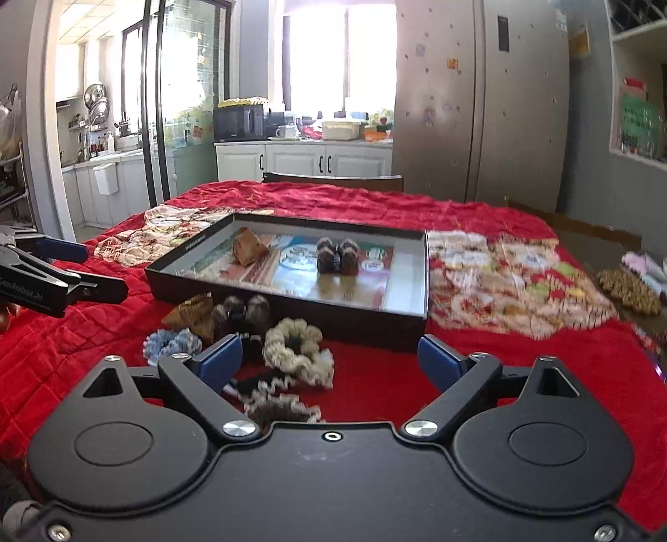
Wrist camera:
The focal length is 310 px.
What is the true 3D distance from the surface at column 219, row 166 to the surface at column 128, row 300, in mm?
2149 millimetres
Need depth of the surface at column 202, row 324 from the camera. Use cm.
27.3 centimetres
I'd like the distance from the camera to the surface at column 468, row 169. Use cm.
137.7 centimetres
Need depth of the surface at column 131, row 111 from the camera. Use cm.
281.3 centimetres
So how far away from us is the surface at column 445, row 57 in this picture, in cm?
117.3 centimetres
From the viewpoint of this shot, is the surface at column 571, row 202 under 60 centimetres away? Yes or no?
no
